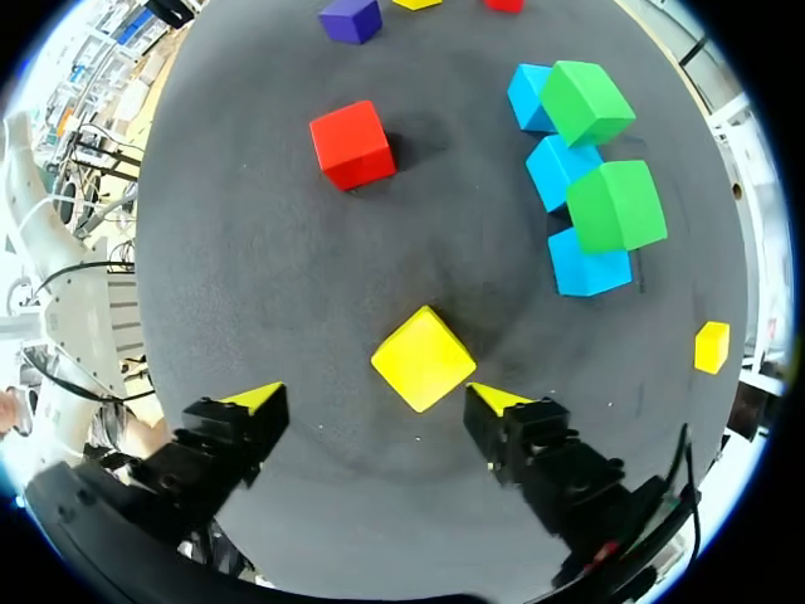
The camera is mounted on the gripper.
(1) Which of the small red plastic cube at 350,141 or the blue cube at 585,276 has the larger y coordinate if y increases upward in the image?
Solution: the small red plastic cube
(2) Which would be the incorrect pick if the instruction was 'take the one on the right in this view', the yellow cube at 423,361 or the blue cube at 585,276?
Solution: the yellow cube
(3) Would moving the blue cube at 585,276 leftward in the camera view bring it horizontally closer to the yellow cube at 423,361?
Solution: yes
